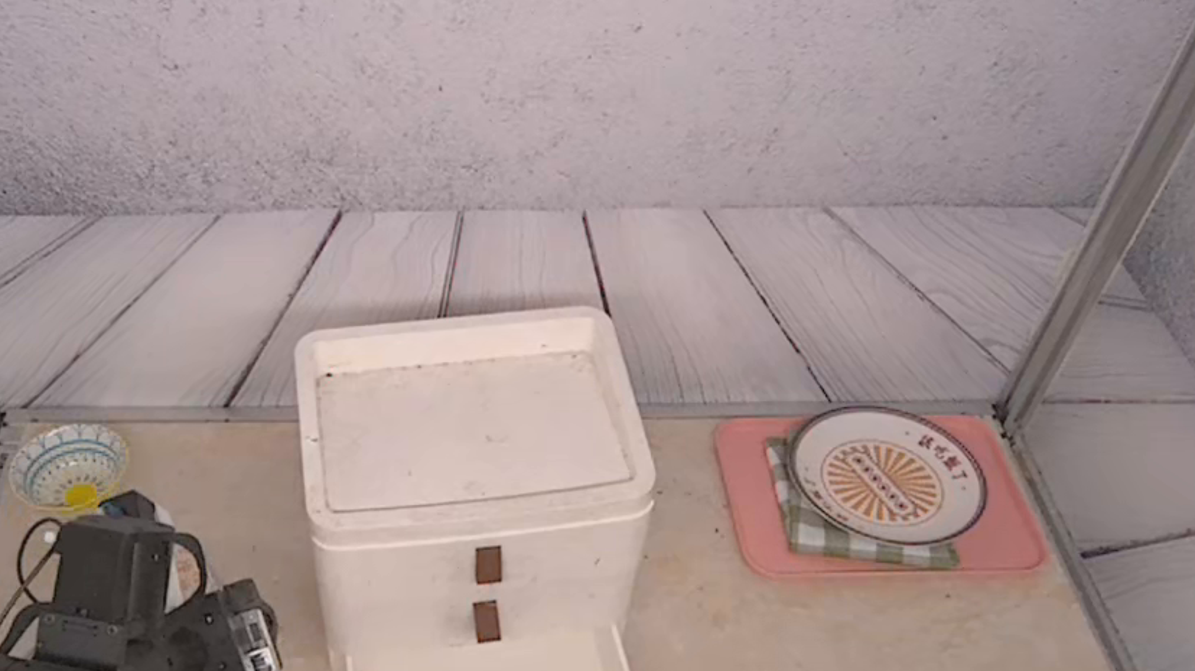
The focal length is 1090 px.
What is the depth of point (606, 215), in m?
1.091
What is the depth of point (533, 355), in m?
0.952
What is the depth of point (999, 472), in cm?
117.4
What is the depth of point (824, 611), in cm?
107.0
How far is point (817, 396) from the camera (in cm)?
127.2
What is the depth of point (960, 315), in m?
1.182
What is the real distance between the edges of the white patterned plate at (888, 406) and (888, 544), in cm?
16.7
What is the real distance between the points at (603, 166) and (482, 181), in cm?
11.8
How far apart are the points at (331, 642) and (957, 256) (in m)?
0.750
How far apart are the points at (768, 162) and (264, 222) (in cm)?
49.7
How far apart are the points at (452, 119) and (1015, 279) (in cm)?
61.8
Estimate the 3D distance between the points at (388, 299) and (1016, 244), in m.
0.646
